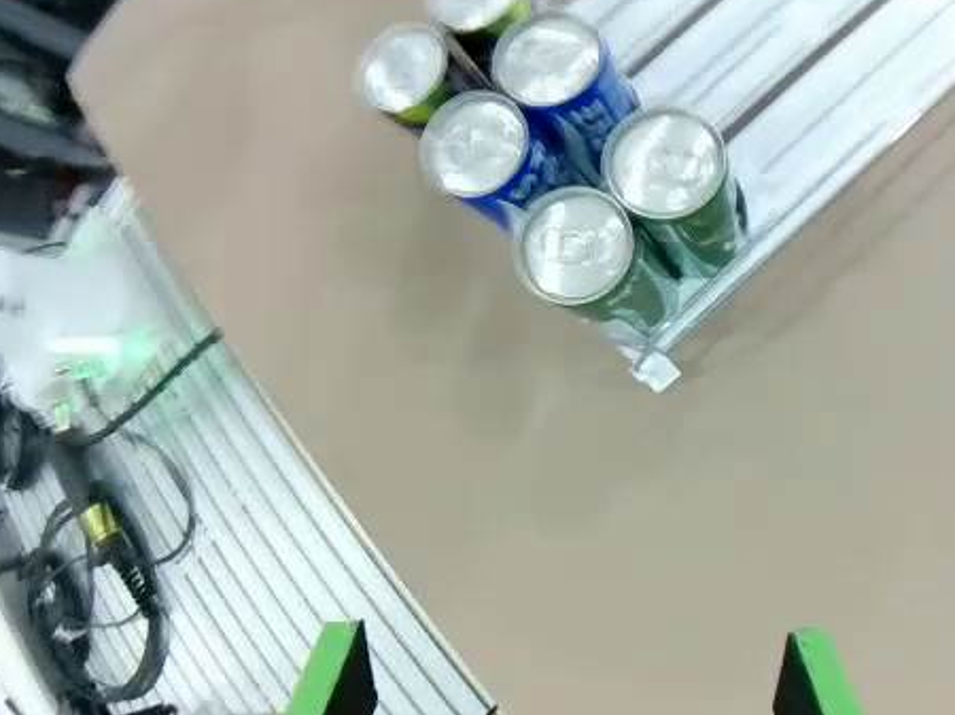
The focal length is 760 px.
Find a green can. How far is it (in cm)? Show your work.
Location: (580, 257)
Edges: (548, 301), (637, 232)
Apparent span = √((637 − 548)² + (301 − 232)²) = 113 px
Real span ≈ 4.8 cm
Depth = focal length × real span / apparent span = 760 × 4.8 / 113 = 32.3 cm
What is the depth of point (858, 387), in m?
0.415
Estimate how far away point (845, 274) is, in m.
0.416
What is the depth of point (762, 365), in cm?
43.2
